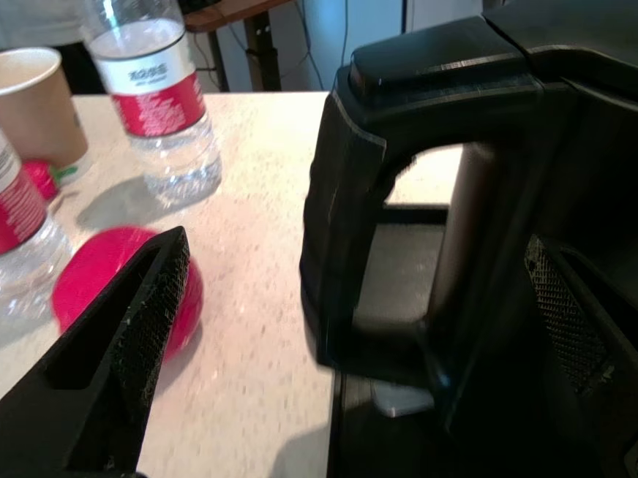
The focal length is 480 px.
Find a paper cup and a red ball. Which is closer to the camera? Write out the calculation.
Paper cup: pixel (23, 102), depth: about 35.5 cm
Red ball: pixel (99, 256), depth: about 24.6 cm
Comparison: 24.6 < 35.5
Closer to the camera: red ball
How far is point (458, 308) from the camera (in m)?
0.177
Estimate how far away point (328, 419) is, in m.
0.252
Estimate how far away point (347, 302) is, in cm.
16.4
